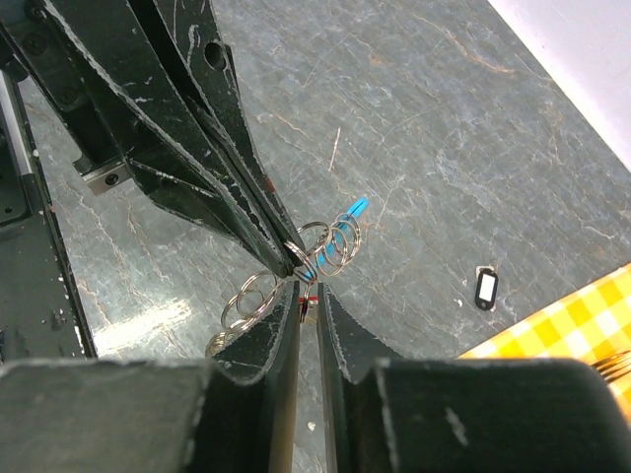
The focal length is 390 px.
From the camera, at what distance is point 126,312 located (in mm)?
361

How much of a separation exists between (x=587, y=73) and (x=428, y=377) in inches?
28.18

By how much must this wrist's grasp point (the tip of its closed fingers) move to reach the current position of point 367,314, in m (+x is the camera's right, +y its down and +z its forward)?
(0.057, 0.059, 0.249)

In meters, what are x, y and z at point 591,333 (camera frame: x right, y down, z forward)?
(0.308, 0.107, 0.424)

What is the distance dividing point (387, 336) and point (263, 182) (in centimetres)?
7.6

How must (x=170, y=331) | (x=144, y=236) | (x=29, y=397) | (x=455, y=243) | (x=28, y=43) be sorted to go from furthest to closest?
(x=455, y=243) > (x=144, y=236) > (x=170, y=331) > (x=28, y=43) > (x=29, y=397)

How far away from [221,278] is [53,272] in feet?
0.513

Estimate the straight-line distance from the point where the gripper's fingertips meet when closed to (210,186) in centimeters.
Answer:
5.5

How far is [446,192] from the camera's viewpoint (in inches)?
18.65

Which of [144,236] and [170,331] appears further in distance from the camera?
[144,236]

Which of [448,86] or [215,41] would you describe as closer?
[215,41]

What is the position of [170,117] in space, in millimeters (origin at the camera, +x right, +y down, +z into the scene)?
(-47, -39, 126)

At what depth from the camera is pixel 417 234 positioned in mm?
444

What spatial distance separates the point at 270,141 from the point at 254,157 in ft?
1.090

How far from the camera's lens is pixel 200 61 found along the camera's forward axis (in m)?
0.130

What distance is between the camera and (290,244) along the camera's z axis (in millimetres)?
149

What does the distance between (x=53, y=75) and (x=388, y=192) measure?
376 mm

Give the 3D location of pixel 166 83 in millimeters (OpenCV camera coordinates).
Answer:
(-48, -50, 124)

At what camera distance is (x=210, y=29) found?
130 millimetres

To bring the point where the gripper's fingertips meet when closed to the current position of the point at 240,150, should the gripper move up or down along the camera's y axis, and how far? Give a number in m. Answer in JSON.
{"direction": "up", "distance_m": 0.052}

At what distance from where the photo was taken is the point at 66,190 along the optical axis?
0.398 m

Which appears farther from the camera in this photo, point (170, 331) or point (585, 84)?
point (585, 84)

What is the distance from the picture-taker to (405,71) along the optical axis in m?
0.544

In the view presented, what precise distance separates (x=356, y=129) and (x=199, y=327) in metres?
0.302

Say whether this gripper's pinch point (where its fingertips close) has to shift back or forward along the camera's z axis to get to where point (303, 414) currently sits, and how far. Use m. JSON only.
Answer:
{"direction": "forward", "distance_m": 0.202}

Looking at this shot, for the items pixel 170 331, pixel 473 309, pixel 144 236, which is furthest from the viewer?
pixel 473 309

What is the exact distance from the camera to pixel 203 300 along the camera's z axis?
377 millimetres
